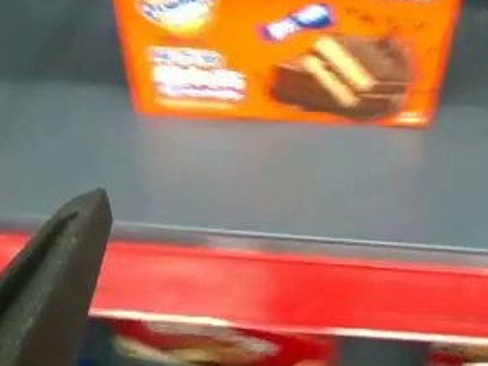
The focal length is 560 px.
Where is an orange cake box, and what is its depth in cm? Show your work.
Position in the image: (287, 17)
Edges: (116, 11), (453, 26)
Size in the image = √((453 - 116)² + (26 - 11)²) = 337 px
Real size ≈ 18.2 cm
Distance = focal length · real size / size in the image = 560 · 18.2 / 337 = 30.2 cm
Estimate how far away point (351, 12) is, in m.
0.30
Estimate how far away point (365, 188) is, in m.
0.31
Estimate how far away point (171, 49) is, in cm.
31.4
